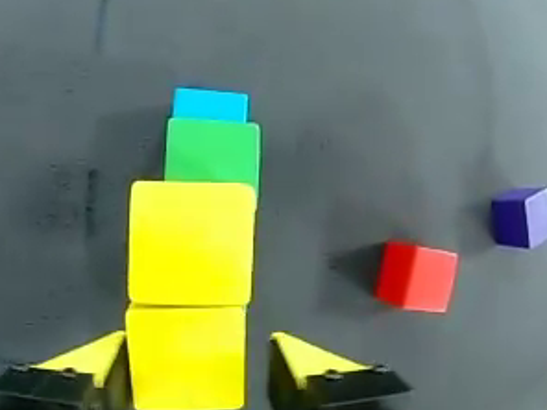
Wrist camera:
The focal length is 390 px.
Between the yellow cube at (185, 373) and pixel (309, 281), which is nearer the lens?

the yellow cube at (185, 373)

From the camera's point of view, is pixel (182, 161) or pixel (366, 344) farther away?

pixel (366, 344)

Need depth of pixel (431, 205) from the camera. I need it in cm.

around 21.1 centimetres

